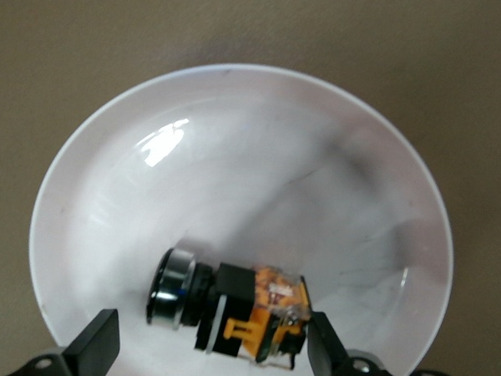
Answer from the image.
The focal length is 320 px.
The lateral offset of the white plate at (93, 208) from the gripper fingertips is 6 centimeters left.
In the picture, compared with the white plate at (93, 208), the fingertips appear lower.
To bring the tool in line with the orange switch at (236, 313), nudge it right.
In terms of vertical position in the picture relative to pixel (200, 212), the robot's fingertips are further down.
